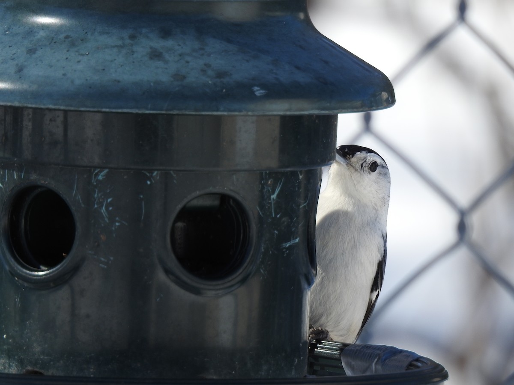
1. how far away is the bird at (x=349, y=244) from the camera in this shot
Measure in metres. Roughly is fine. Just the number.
0.82
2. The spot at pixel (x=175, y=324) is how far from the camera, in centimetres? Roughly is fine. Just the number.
58
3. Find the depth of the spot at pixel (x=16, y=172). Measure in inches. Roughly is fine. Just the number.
23
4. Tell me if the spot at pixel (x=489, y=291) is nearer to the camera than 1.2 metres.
Yes.
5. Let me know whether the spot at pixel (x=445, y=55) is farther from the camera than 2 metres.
No.
